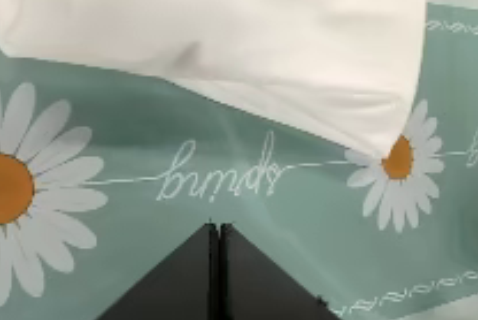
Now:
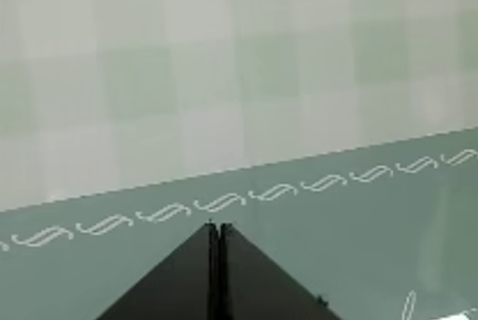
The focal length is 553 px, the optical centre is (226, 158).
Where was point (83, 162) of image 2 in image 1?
out of view
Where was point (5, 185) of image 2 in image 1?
out of view
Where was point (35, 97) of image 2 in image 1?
out of view
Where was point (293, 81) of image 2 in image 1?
out of view
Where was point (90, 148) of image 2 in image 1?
out of view
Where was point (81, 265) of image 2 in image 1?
out of view
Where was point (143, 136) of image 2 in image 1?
out of view
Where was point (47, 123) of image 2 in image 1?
out of view
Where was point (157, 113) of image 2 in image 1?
out of view
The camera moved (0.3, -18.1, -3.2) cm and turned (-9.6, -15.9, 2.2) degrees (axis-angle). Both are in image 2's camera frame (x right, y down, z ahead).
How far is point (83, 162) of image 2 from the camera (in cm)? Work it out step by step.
Match in image 1: out of view, so can't triangulate
Estimated depth: about 31.6 cm
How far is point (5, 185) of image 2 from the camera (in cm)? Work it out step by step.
Match in image 1: out of view, so can't triangulate
Estimated depth: about 30.5 cm
